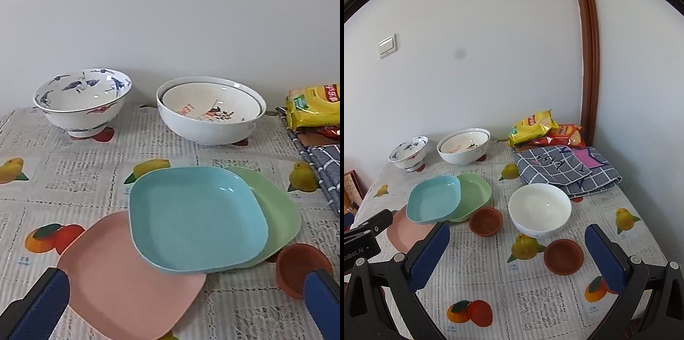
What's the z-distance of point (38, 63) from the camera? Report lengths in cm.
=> Approximately 53.2 cm.
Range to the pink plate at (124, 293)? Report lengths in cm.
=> About 27.3 cm.
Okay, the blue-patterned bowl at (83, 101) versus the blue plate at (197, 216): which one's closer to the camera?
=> Should be the blue plate.
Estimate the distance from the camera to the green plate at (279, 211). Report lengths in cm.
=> Its depth is about 34.8 cm.
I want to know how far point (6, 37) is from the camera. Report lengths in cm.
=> Close to 48.6 cm.
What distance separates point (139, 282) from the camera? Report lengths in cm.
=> Its depth is about 28.3 cm.
